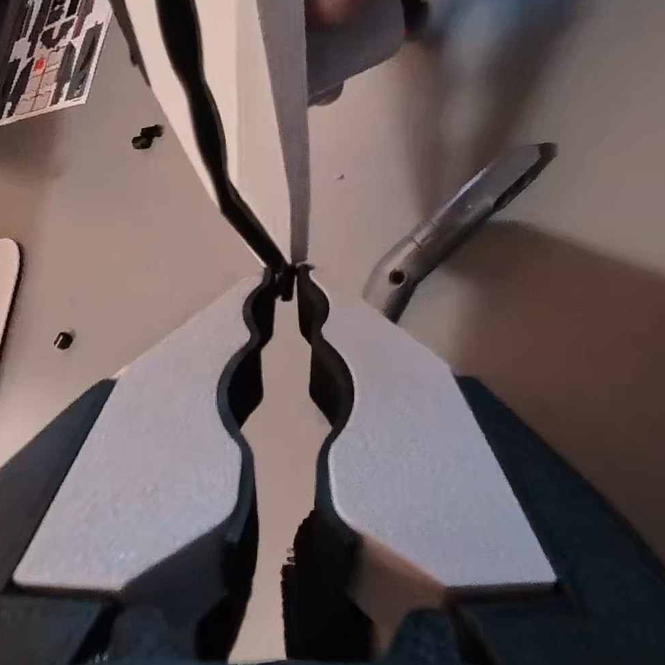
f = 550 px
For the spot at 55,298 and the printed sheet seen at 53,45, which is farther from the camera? the printed sheet seen at 53,45
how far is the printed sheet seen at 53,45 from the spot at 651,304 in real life roughly 44.8 centimetres
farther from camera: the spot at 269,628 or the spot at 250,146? the spot at 269,628
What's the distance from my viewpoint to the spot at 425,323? roughly 18.8 centimetres
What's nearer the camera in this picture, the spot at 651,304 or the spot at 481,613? the spot at 481,613
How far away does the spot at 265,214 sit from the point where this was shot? roughly 13.5 centimetres
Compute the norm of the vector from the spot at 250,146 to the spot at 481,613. roughly 10.5 centimetres
